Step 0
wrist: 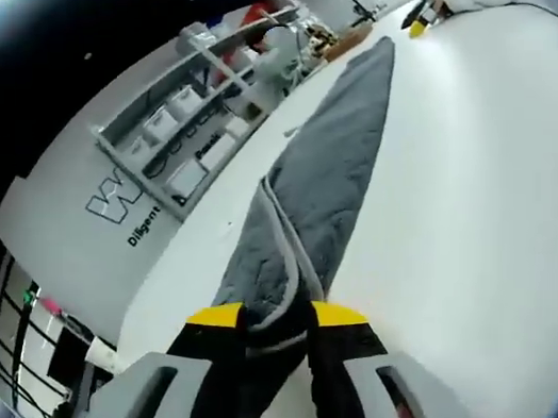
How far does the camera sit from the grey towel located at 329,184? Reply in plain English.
It's 0.21 metres away.

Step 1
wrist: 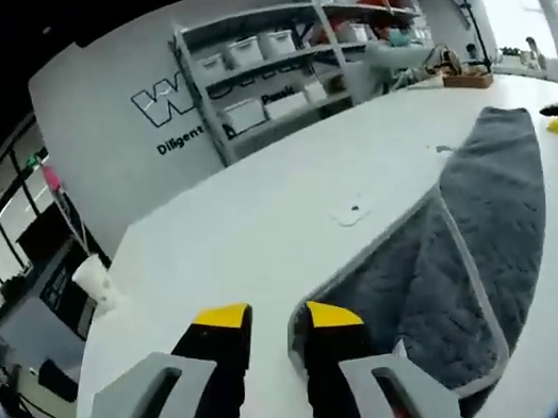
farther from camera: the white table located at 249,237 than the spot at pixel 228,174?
no

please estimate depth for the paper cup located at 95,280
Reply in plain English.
The camera is 0.28 metres from the paper cup located at 95,280.

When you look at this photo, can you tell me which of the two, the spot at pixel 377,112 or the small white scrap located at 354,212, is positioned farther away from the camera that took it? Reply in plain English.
Probably the spot at pixel 377,112.

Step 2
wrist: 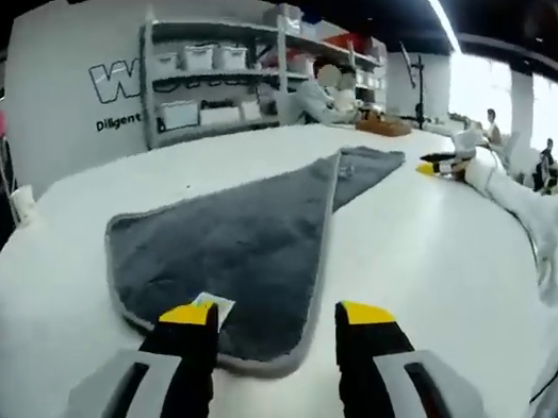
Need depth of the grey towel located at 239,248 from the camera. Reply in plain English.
Approximately 0.24 metres.

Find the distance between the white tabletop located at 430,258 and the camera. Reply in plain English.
Looks like 0.22 metres.

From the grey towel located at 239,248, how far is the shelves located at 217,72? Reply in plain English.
Roughly 2.15 metres.

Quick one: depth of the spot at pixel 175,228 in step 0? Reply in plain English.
I'd estimate 2.38 metres.

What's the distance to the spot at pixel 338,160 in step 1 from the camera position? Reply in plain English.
The camera is 0.47 metres from the spot at pixel 338,160 in step 1.

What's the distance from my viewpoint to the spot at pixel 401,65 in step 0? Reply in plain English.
Looks like 0.27 metres.

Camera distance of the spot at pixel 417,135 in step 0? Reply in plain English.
Around 0.15 metres.

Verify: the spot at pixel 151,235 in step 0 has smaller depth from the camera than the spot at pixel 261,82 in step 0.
no

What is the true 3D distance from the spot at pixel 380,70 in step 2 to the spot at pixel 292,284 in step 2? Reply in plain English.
Looks like 5.78 metres.

